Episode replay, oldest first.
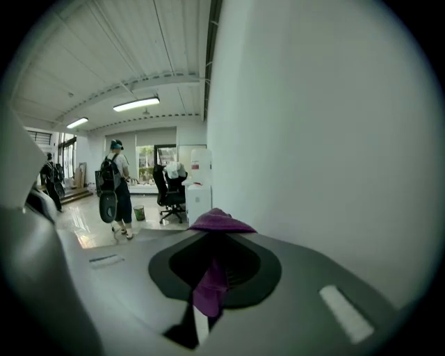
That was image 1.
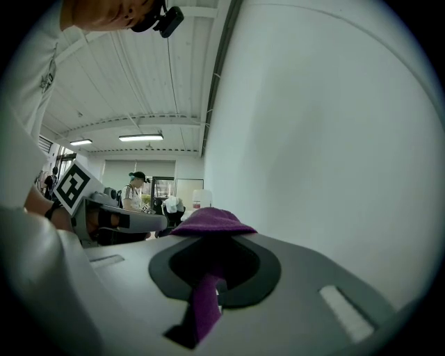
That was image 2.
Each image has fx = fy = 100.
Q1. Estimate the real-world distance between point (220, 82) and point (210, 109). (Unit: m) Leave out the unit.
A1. 0.70

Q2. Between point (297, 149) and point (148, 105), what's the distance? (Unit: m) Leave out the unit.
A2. 2.41

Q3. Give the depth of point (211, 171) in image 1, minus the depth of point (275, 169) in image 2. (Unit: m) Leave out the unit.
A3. 0.99

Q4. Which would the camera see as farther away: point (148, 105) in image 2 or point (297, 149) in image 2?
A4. point (148, 105) in image 2

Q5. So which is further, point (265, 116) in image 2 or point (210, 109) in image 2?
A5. point (210, 109) in image 2

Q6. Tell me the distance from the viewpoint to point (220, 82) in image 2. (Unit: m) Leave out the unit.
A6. 1.04

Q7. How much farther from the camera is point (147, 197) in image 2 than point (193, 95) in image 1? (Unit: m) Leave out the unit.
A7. 1.46

